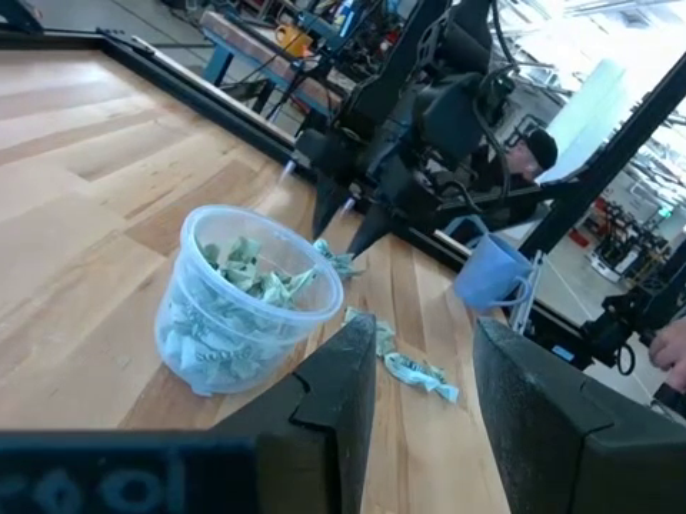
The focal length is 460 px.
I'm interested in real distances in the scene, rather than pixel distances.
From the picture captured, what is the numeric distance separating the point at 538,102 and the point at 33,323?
451.6 cm

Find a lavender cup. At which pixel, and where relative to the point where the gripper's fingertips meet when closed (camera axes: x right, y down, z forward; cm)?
(490, 271), offset (20.0, 0.2, 56.4)

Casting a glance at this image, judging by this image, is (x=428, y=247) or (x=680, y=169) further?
(x=680, y=169)

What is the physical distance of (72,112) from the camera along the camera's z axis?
1.656ft

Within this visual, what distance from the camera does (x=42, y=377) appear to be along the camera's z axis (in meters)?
0.254

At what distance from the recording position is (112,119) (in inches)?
21.20

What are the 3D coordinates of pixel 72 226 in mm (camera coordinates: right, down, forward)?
(-199, -23, 361)

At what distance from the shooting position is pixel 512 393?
88mm

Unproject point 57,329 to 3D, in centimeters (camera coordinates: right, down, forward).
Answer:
(-16.4, 4.2, 28.3)

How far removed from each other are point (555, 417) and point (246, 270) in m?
0.245

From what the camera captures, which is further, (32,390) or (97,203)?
(97,203)

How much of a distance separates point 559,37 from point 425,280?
4445mm

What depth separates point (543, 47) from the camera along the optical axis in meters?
4.152

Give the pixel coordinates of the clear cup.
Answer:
[237, 299]

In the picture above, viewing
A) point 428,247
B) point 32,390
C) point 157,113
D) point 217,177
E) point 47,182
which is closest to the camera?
point 32,390

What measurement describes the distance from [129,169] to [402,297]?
33.0 centimetres

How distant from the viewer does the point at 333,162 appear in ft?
1.530

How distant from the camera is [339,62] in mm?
1709

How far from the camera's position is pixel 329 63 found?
5.571 ft
